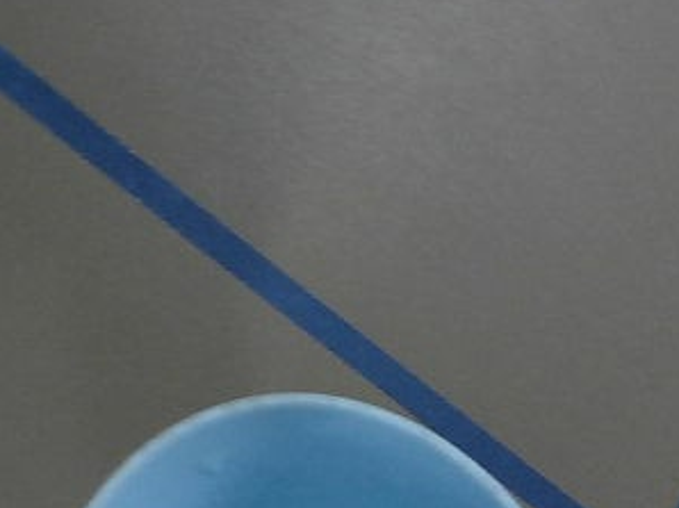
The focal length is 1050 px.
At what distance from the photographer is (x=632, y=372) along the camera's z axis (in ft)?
1.19

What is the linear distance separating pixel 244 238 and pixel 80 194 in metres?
0.05

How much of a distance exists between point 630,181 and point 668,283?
0.04m

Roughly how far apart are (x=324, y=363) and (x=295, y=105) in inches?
3.11

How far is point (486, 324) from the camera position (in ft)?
1.12

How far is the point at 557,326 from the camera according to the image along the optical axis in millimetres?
352

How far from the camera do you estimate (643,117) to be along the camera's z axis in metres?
0.38

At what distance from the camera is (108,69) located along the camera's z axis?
30.1 cm

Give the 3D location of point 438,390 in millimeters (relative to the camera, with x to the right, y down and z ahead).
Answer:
(30, 42, 331)

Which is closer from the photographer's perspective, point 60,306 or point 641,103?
point 60,306

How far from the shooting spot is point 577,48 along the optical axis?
1.211 ft

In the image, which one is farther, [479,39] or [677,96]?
[677,96]

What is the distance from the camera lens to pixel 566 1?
369 millimetres

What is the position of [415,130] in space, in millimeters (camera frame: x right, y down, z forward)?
(24, -39, 340)

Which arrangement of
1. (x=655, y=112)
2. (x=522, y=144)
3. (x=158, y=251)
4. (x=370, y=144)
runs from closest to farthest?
(x=158, y=251) → (x=370, y=144) → (x=522, y=144) → (x=655, y=112)

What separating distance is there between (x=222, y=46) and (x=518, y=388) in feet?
0.47

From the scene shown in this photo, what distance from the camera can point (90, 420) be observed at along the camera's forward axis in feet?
0.94

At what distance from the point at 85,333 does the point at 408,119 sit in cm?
12.4

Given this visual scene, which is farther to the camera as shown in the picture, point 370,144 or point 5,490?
point 370,144

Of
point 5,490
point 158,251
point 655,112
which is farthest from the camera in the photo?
point 655,112

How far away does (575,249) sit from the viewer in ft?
1.18

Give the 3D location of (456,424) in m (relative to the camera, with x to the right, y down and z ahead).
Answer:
(0.036, 0.052, 0.332)

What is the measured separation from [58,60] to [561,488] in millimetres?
204
